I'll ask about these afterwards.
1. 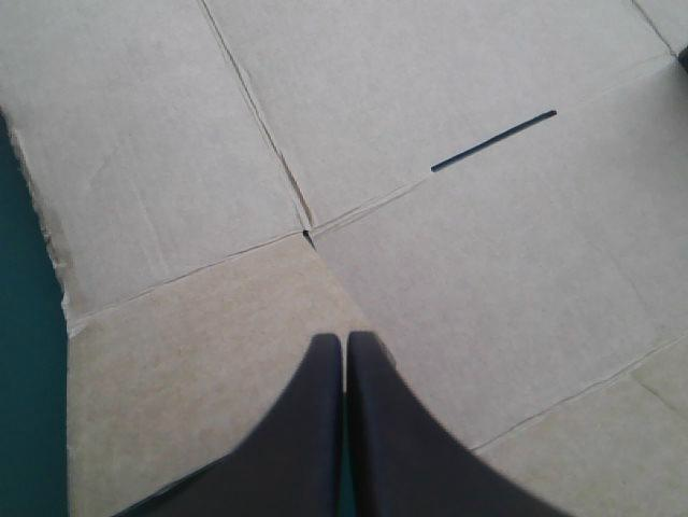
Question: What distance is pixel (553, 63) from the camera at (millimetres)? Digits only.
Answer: 244

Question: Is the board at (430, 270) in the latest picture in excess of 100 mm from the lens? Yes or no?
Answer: Yes.

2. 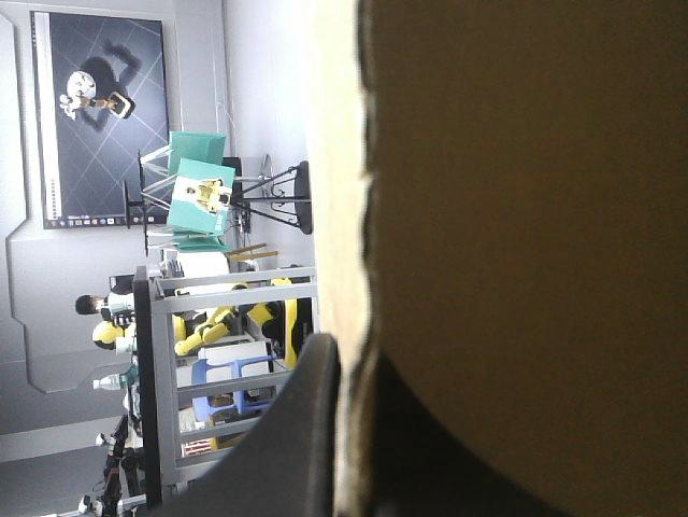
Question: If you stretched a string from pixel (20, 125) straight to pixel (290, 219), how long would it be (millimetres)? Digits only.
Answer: 2598

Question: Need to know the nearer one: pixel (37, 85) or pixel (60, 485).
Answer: pixel (60, 485)

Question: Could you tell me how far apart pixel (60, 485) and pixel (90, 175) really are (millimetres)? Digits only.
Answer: 2427

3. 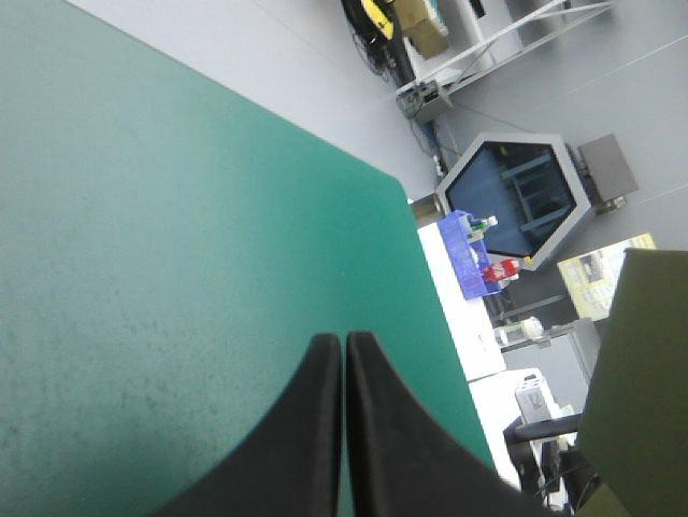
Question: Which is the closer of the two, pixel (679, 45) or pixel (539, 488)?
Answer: pixel (539, 488)

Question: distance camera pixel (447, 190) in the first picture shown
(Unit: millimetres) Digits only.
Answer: 227

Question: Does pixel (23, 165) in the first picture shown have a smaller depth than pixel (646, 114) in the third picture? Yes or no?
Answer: Yes.

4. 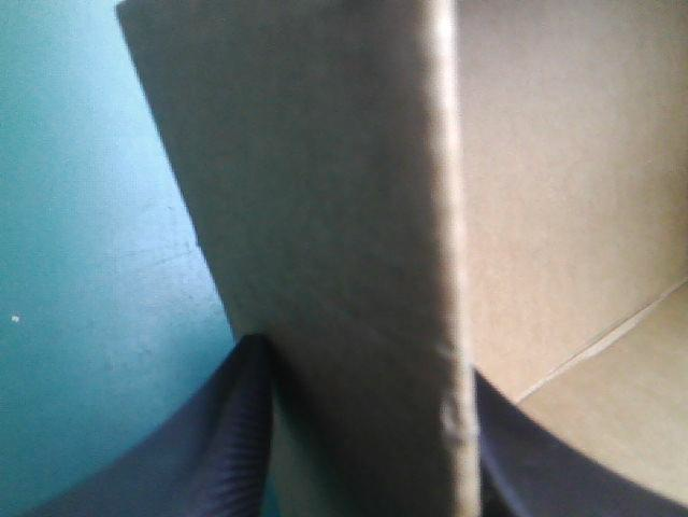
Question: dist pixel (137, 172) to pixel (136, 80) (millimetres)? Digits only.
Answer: 69

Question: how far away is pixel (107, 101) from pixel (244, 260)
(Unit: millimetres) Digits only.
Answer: 296

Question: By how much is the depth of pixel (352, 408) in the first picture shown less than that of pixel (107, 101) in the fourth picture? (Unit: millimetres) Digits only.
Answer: 259

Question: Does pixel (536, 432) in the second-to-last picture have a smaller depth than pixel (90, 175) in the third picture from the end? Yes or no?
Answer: Yes.

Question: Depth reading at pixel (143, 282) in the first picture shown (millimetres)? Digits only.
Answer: 218

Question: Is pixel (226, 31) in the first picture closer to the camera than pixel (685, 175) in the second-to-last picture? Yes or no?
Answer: Yes.

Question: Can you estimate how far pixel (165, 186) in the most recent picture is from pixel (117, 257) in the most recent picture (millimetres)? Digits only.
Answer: 56

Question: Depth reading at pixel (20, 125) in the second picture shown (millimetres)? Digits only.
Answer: 4558

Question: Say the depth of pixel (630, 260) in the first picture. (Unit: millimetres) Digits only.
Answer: 214

